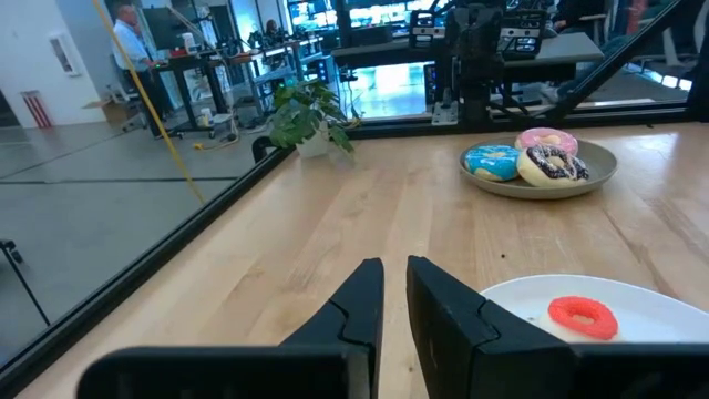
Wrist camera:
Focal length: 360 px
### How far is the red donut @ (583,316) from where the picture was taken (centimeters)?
The camera is 24.6 cm from the red donut @ (583,316).

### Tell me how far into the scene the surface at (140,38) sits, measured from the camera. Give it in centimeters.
Roughly 339.6 cm from the viewpoint.

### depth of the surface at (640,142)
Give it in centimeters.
Maybe 53.8 cm.

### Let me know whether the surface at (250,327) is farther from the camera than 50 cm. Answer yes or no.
no

